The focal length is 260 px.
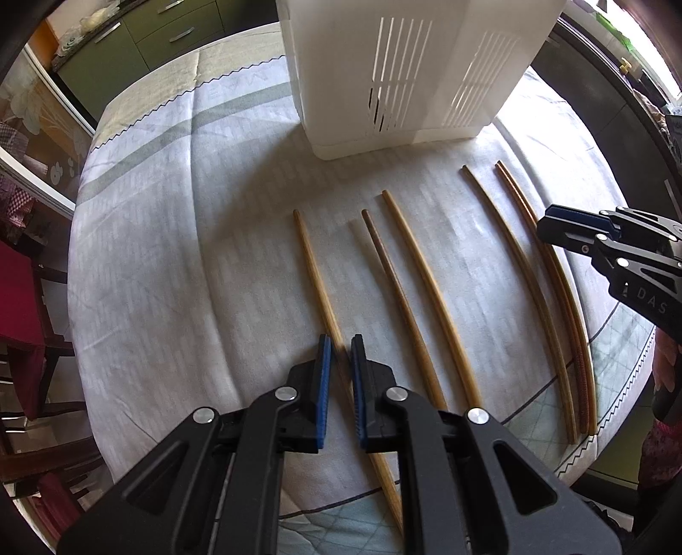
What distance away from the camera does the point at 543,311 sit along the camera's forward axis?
13.3 cm

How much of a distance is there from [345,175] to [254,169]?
59 mm

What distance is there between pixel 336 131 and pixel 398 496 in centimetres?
20.9

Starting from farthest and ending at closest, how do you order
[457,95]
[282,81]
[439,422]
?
[282,81] > [457,95] > [439,422]

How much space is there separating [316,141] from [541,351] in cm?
19.1

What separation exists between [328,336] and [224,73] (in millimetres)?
259

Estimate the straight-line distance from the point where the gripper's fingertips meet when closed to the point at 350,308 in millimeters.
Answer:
22

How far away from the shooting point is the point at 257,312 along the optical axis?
13.3cm

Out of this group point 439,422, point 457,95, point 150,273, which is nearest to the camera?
point 439,422

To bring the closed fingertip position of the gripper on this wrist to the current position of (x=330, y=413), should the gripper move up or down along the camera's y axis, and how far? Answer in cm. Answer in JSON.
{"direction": "down", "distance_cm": 3.3}

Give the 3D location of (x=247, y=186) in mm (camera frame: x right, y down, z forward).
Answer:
(-57, -58, 149)

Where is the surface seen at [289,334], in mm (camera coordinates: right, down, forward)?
(-25, 28, 131)

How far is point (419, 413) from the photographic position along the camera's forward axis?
66 millimetres

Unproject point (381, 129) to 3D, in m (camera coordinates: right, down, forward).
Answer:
(0.025, -0.088, 0.134)

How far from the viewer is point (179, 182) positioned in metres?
0.15

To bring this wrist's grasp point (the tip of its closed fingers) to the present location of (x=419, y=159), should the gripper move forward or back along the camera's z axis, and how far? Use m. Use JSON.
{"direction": "forward", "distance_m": 0.025}

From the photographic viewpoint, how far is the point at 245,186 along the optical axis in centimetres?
14.9

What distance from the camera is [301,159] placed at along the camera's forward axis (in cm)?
15.3

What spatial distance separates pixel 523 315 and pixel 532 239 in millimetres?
55

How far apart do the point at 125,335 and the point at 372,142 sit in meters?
0.20

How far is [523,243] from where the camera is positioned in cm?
14.4

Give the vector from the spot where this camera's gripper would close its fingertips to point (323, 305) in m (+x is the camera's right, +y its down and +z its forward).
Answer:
(-0.007, -0.022, 0.002)

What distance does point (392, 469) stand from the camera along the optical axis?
0.12 metres

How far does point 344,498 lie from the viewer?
0.11 m

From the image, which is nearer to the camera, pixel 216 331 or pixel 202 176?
pixel 216 331

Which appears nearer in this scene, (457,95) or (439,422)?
(439,422)

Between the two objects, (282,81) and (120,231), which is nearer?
(120,231)
